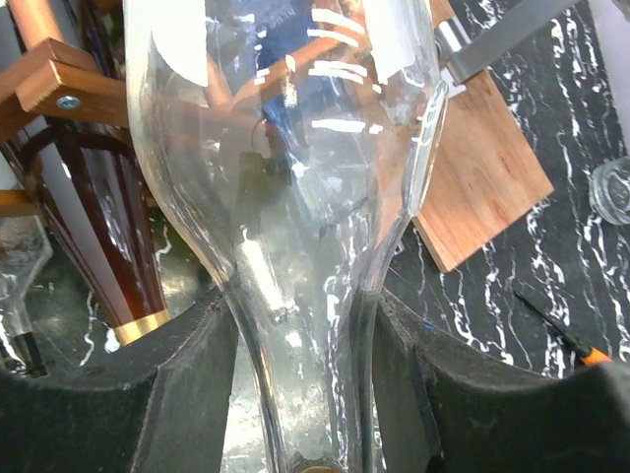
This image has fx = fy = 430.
ok so the spot at pixel (30, 40) and the spot at pixel (586, 188), which one is further away from the camera in this shot spot at pixel (586, 188)
depth from camera for the spot at pixel (535, 366)
Use cm. Number only. 51
At what distance from the camera does the spot at pixel (484, 210) appear in cm? Number only. 51
How far off is the spot at pixel (623, 208) from whoever took this picture in cm? Number only. 59
At what distance from the camera does the spot at pixel (374, 355) appear in cm? Number only. 12
Estimate, in the real 3D scene, the distance from the spot at pixel (30, 40) to the spot at pixel (484, 210). Use cm. Number only. 48
